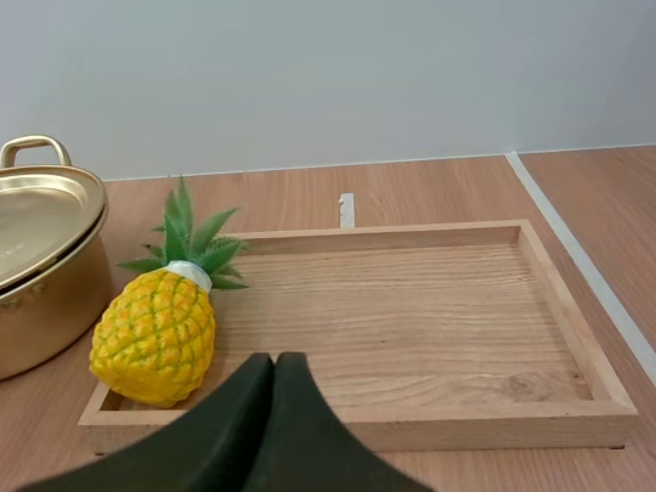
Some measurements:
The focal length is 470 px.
Operator: Which has the larger distance to the camera, the tray @ 424,315 or the spot at 604,476?
Robot: tray @ 424,315
Operator: Which has the larger distance to the camera, the spot at 62,297 or the spot at 492,60?
Robot: spot at 492,60
Operator: Which has the larger distance to the camera, the spot at 284,186 or the spot at 335,264?
Robot: spot at 284,186
Operator: Which has the larger distance to the camera, the spot at 126,141 or the spot at 469,420?
Robot: spot at 126,141
Operator: distance from the spot at 492,60 to the tray @ 424,315? I need it in inches. Just the number.
Robot: 10.0
